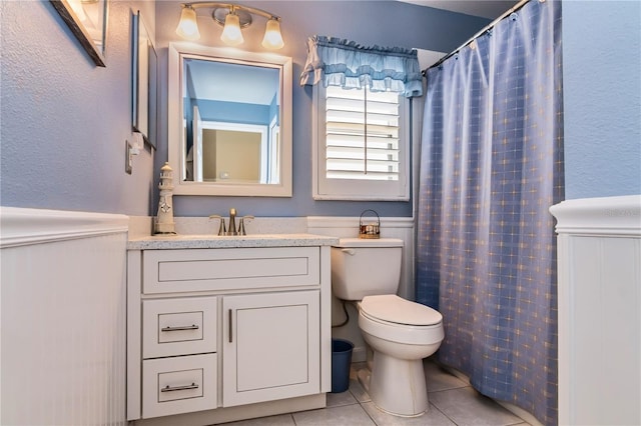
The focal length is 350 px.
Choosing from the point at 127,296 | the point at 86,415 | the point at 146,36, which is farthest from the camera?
the point at 146,36

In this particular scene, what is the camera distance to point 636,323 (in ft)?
2.10

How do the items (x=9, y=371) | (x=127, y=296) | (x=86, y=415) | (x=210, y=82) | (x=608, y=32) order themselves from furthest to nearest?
(x=210, y=82) > (x=127, y=296) > (x=86, y=415) > (x=608, y=32) > (x=9, y=371)

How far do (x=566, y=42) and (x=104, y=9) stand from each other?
1.28m

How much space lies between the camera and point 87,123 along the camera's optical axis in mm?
953

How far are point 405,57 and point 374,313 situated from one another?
1629 millimetres

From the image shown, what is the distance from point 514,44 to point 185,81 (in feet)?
5.61

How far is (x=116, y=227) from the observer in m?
1.17

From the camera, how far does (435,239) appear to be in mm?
2139

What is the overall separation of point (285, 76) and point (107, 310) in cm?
161

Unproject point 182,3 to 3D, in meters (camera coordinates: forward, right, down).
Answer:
(1.99, -0.79, -1.20)

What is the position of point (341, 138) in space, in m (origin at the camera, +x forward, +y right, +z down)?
(2.21, 0.13, -0.48)

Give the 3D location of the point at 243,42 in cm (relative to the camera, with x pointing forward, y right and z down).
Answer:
(209, -46, -103)

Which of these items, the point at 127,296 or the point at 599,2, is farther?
the point at 127,296

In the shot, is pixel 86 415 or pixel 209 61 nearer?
pixel 86 415

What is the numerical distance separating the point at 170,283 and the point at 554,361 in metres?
1.54

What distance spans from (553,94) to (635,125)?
834mm

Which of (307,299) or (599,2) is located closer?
(599,2)

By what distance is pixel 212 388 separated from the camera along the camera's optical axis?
57.1 inches

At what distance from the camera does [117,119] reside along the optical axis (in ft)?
4.05

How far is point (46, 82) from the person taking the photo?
722 millimetres

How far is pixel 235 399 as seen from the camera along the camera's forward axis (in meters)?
1.47

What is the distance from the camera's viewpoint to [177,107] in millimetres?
1983
